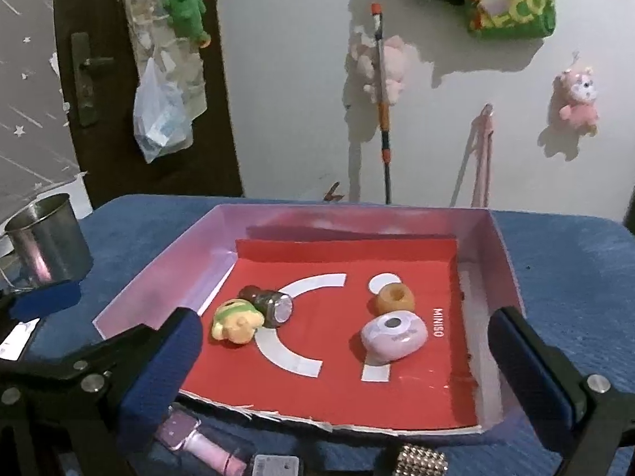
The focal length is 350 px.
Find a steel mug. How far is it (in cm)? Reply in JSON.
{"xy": [49, 245], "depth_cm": 33.8}
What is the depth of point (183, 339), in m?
0.089
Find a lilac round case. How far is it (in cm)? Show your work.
Position in the image: (395, 336)
Endpoints: (363, 348), (425, 323)
Span in the image = √((425 − 363)² + (348 − 323)²) = 67 px
Real span ≈ 5.2 cm
Depth = focal length × real span / span in the image = 350 × 5.2 / 67 = 27.2 cm
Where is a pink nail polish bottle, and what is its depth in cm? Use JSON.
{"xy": [196, 438], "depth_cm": 18.5}
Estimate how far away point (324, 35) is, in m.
1.209
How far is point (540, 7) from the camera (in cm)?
84.3
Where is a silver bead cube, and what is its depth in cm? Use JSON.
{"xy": [417, 466], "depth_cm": 16.0}
